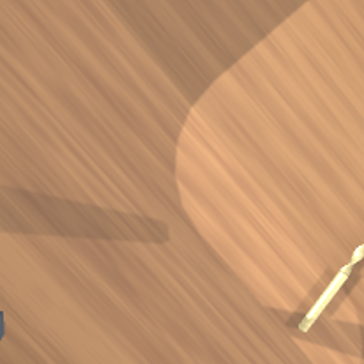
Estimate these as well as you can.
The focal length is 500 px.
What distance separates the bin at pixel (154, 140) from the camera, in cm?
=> 15.5 cm.
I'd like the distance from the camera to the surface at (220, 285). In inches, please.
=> 6.5 in.
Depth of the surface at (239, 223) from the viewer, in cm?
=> 16.1 cm.
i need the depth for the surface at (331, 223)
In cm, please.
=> 16.2 cm.
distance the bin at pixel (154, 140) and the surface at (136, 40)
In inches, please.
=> 1.2 in.
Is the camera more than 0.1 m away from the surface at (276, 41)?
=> Yes.
